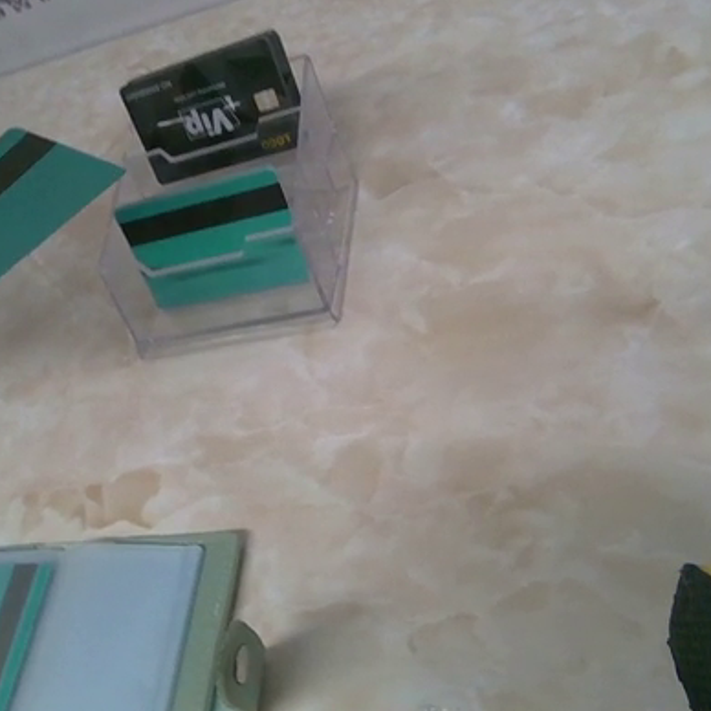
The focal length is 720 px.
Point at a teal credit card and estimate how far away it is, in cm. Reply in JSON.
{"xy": [220, 240], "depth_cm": 32.4}
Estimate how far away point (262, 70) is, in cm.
33.8
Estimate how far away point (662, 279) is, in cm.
26.2
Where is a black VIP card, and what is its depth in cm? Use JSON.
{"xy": [213, 110], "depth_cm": 35.5}
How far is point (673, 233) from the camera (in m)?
0.271
